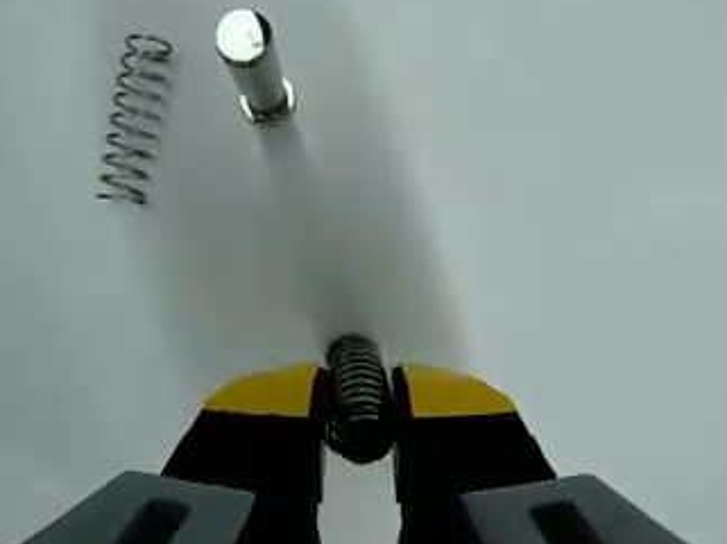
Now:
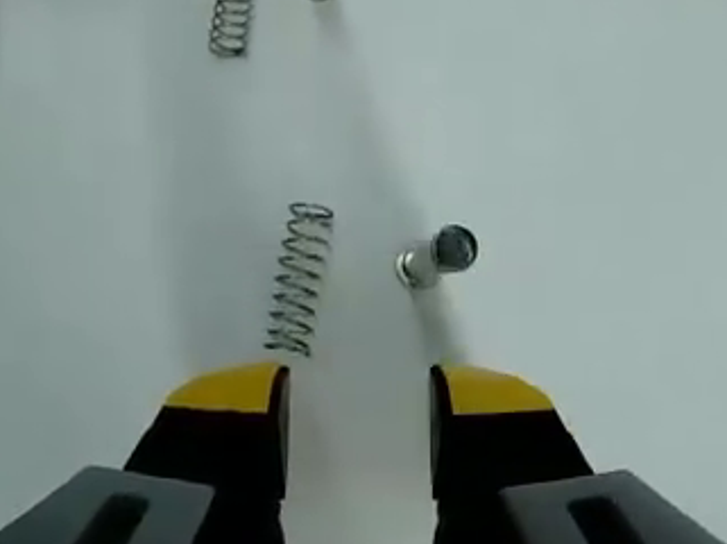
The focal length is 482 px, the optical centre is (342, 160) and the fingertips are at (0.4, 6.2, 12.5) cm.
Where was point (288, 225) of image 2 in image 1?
[123, 59]
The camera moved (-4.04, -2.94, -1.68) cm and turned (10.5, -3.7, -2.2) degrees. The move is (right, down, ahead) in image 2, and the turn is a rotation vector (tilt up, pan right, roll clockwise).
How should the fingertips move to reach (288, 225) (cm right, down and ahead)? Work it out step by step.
In image 1: (123, 59)
Lens distortion: too large to triangulate
Depth ≈ 17.1 cm
Right of the camera = (x − centre x) × depth ÷ focal length = (288 − 342) × 17.1 ÷ 482 = -1.9 cm
Down from the camera = (y − centre y) × depth ÷ focal length = (225 − 160) × 17.1 ÷ 482 = 2.3 cm
From the fingertips = (right, down, depth) − fingertips = (-1.9, 2.3, 17.1) − (0.4, 6.2, 12.5) = (-2.3, -3.9, 4.6) cm
Would closing now pinch that exact spot? no
